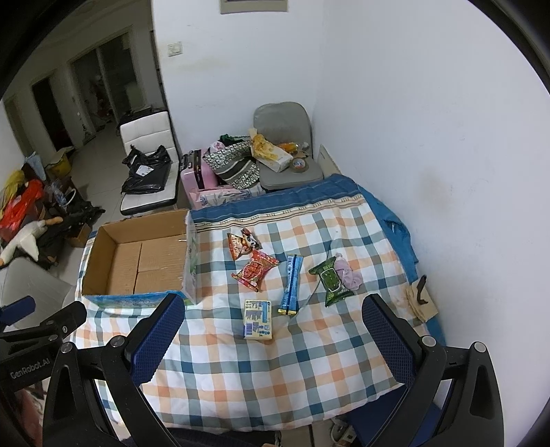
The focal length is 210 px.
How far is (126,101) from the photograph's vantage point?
2996 millimetres

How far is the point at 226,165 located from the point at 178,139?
1.630 feet

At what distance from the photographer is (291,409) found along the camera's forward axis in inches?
13.45

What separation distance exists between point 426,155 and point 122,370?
27.71 inches

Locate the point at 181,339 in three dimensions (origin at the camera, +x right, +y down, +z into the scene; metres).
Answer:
(-0.233, 0.285, 0.432)

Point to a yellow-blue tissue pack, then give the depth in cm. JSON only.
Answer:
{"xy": [258, 319], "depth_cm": 44.5}

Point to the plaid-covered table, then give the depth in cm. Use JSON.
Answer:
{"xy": [261, 365], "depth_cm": 40.8}

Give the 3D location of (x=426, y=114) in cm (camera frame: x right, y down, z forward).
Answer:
(42.7, -31.5, 42.8)

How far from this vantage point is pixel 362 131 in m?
0.813

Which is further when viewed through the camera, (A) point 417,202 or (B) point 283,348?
(A) point 417,202

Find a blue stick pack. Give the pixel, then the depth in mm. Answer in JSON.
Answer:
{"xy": [292, 284], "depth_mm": 521}

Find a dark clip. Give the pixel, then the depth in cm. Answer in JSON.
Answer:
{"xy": [421, 301], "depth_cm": 48.8}

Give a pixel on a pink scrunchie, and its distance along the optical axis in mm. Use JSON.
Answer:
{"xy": [347, 274], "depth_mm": 536}

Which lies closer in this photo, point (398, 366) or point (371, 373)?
point (398, 366)

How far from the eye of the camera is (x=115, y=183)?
6.503ft

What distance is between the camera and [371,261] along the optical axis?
1.888 feet

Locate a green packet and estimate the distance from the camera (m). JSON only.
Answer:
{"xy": [332, 281], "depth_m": 0.517}

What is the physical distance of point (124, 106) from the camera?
305.0 centimetres

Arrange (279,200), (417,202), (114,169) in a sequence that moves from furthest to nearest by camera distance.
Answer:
(114,169) > (279,200) > (417,202)

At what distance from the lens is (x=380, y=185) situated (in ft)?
2.508

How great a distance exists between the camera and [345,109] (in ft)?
2.941

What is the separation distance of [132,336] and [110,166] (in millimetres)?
3223

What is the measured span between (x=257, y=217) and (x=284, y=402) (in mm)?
541
